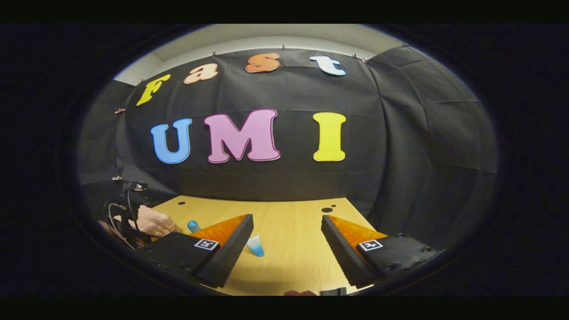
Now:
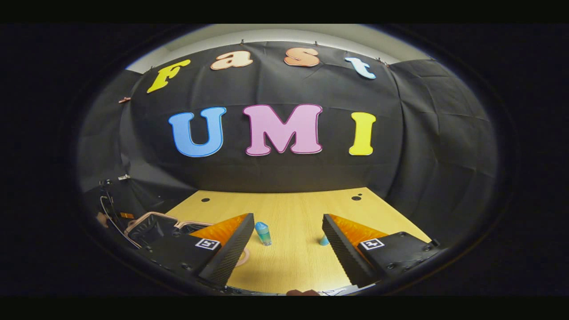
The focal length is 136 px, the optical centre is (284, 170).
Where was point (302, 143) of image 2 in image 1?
[258, 149]
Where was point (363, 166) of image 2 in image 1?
[336, 173]
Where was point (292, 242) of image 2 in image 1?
hidden
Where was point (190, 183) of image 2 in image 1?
[171, 188]
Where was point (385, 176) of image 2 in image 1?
[368, 184]
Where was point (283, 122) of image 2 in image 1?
[239, 129]
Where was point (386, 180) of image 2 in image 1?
[370, 189]
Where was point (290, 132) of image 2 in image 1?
[245, 139]
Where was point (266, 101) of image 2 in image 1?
[223, 110]
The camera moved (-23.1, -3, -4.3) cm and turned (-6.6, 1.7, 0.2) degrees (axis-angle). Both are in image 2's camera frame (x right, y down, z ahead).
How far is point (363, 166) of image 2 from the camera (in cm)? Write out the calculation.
Same point in image 1: (336, 173)
Lens distortion: too large to triangulate
Depth ≈ 71.3 cm
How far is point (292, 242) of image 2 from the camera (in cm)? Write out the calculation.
Same point in image 1: hidden, so can't triangulate
Depth ≈ 43.0 cm
